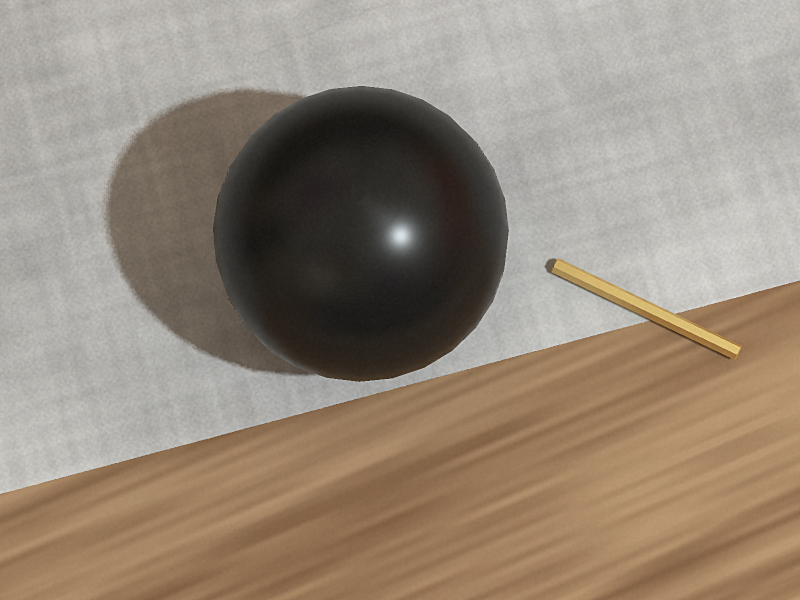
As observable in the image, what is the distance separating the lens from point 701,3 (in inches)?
24.34

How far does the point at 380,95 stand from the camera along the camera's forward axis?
0.557 m

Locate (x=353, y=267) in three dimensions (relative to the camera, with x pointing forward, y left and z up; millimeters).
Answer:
(538, 10, 7)

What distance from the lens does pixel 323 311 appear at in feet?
1.781

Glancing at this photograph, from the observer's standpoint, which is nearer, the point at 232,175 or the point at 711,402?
the point at 232,175

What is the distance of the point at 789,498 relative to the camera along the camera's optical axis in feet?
1.932

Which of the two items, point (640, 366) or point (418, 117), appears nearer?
point (418, 117)

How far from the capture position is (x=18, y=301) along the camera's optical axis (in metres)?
0.602

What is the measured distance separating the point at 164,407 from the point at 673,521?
123 millimetres

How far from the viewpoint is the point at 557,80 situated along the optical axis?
2.014ft

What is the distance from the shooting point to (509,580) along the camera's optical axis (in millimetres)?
585

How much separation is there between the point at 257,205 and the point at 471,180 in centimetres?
4.7

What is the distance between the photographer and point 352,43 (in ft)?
2.023

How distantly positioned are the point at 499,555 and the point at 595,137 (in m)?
0.105

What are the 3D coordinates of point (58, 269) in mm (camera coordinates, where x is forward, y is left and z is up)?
(604, 82, 7)

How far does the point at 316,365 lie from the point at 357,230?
3.7 centimetres

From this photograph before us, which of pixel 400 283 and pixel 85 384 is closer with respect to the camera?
pixel 400 283
